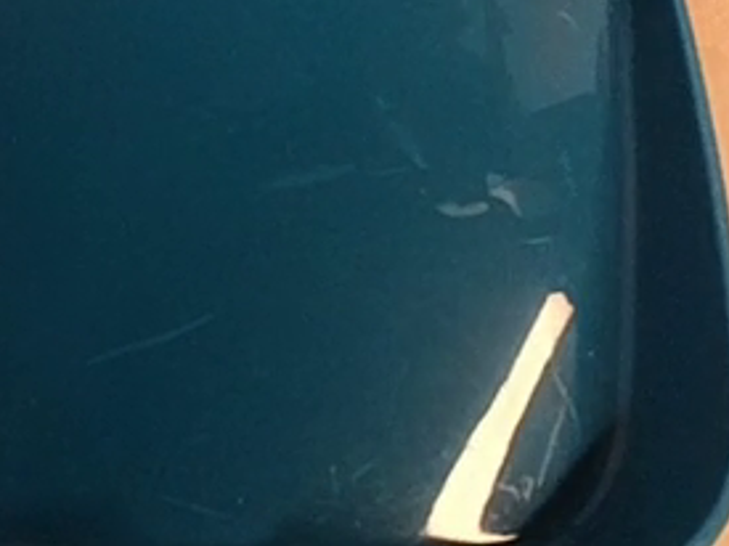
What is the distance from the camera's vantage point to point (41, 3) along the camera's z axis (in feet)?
0.389

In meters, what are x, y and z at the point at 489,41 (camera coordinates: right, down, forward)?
(0.019, -0.034, 0.136)

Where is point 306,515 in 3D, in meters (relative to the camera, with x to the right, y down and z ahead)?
(-0.007, 0.030, 0.113)

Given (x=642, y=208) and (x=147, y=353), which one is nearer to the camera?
(x=147, y=353)

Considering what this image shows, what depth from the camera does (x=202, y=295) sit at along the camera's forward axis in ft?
0.380

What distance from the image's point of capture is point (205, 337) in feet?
0.376

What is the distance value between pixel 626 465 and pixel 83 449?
0.236 ft

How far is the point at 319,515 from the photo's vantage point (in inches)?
4.45

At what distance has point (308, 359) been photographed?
117mm

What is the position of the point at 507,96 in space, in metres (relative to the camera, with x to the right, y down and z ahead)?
(0.021, -0.026, 0.134)

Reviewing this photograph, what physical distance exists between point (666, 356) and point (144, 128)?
7.6 cm

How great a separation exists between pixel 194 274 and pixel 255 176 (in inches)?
0.61

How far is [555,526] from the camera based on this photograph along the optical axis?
0.121 m

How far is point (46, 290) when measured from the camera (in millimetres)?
111

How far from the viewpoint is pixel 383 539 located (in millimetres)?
114

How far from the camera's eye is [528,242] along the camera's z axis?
0.424 ft

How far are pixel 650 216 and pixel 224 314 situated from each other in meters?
0.063

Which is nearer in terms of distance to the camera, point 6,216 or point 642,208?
point 6,216

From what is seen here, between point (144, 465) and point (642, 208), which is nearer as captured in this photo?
point (144, 465)

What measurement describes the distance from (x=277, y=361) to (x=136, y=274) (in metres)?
0.021
